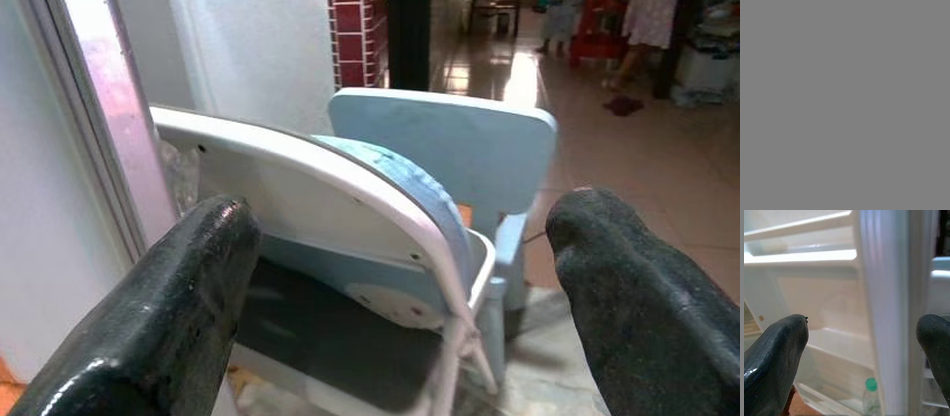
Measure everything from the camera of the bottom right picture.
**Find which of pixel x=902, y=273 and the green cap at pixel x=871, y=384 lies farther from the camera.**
The green cap at pixel x=871, y=384 is deeper.

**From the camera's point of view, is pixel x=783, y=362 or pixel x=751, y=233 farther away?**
It's pixel x=751, y=233.

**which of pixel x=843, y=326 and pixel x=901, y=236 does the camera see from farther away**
That would be pixel x=843, y=326.

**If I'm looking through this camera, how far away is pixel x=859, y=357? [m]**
Roughly 0.364 meters.

